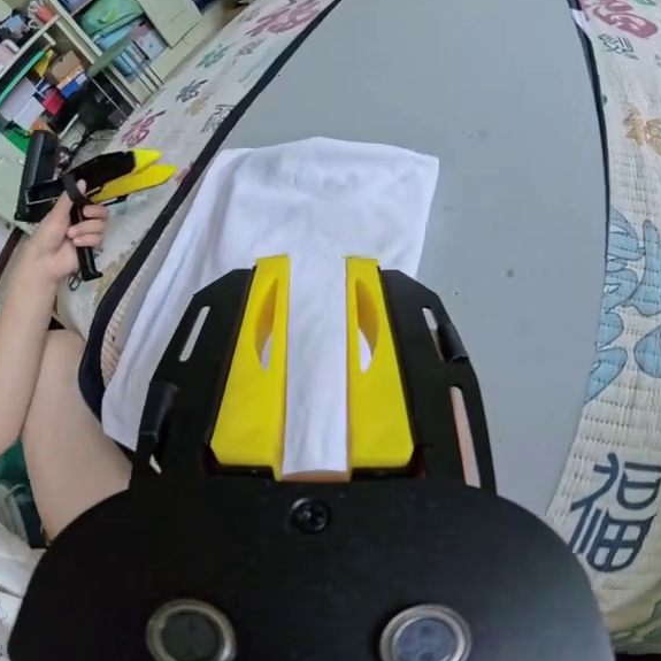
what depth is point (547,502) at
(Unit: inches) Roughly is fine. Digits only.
10

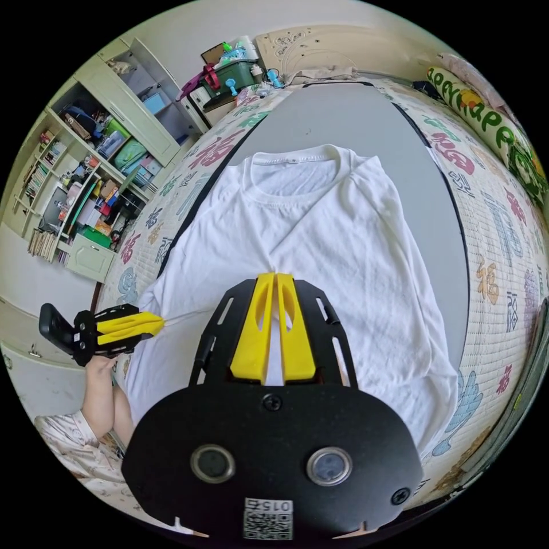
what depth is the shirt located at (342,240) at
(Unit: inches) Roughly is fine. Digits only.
11

